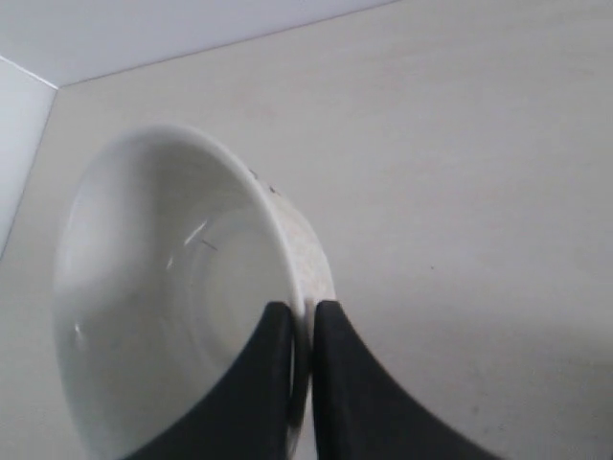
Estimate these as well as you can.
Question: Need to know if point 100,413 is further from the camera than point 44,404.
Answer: No.

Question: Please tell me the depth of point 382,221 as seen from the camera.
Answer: The distance between the lens and point 382,221 is 14 in.

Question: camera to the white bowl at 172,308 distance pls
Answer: The distance between the camera and the white bowl at 172,308 comes out to 7 in.

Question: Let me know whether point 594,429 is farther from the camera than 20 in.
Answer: No.

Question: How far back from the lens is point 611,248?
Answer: The photo places point 611,248 at a depth of 11 in.

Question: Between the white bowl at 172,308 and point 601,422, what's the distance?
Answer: Going straight from the white bowl at 172,308 to point 601,422 covers 9 in.

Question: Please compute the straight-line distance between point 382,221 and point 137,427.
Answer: Taking depth into account, point 382,221 and point 137,427 are 10 in apart.

